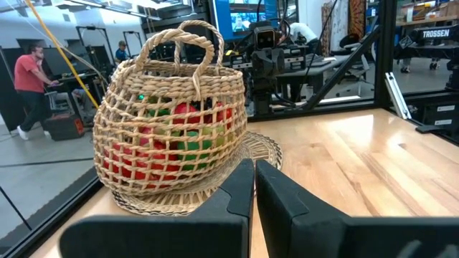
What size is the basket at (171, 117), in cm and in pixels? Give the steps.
Physical size ≈ 28.5 cm
Edge pixels: (94, 144), (242, 78)
Apparent size = √((242 - 94)² + (144 - 78)²) = 162 px
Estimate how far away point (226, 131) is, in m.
0.40
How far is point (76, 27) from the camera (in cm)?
453.2
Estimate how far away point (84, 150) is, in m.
3.24
